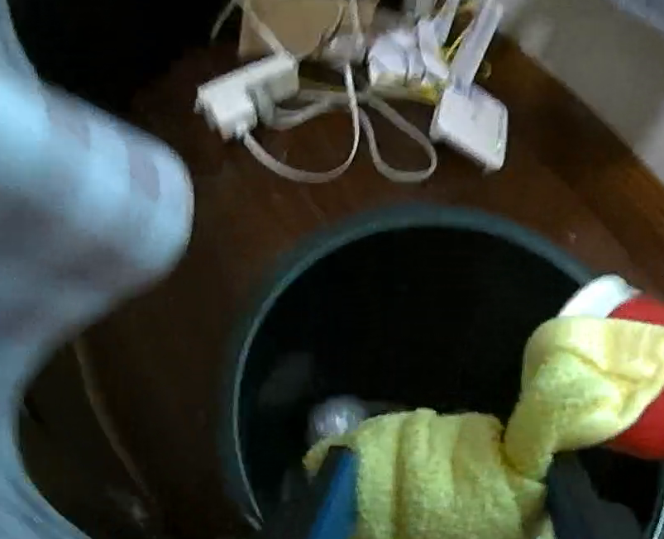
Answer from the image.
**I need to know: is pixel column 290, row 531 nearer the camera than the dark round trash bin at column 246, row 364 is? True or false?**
True

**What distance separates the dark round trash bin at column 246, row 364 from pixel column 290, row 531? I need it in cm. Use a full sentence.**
The direct distance between the dark round trash bin at column 246, row 364 and pixel column 290, row 531 works out to 14.4 cm.

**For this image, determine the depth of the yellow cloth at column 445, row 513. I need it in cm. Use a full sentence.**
The distance from the camera to the yellow cloth at column 445, row 513 is 10.4 cm.

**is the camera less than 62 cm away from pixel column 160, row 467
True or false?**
True

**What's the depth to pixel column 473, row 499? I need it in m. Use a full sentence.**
Pixel column 473, row 499 appears at a camera distance of 0.102 m.

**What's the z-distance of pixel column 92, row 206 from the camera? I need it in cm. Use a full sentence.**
The camera is separated from pixel column 92, row 206 by 10.0 cm.

